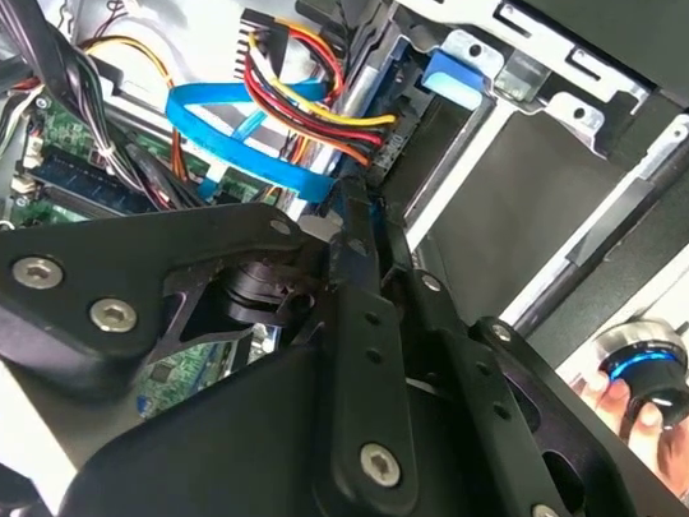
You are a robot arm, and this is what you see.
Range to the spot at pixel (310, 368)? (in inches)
~3.3 inches

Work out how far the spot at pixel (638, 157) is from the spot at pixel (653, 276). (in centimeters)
~3.9 centimeters

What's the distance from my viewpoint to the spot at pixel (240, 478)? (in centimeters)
~6.2 centimeters

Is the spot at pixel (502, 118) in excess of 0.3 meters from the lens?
no

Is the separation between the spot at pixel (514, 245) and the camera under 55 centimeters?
yes

